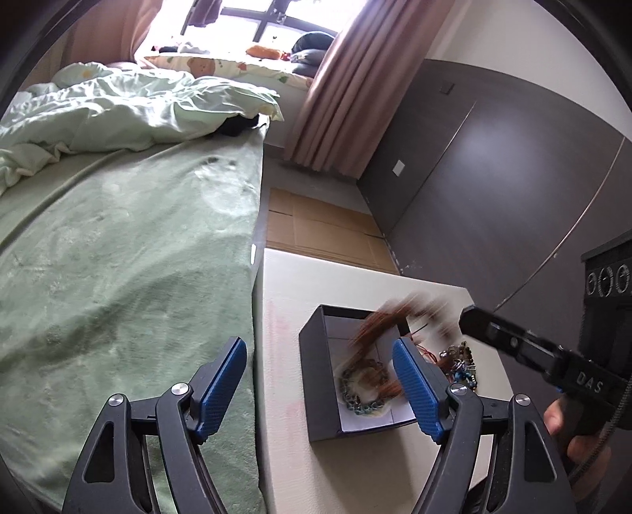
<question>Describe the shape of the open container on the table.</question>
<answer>A rectangular box</answer>
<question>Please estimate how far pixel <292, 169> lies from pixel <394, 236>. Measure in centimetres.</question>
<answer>82.4</answer>
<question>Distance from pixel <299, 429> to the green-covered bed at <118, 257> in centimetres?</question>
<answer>26.5</answer>
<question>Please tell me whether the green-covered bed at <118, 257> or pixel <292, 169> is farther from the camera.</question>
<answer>pixel <292, 169></answer>
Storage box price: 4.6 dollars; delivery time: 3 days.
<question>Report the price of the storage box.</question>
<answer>The storage box is priced at 4.6 dollars.</answer>
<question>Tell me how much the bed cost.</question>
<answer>The photo can't tell me what the bed cost.</answer>
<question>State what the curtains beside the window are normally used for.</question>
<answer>Curtains are normally used to block light and give privacy at a window.</answer>
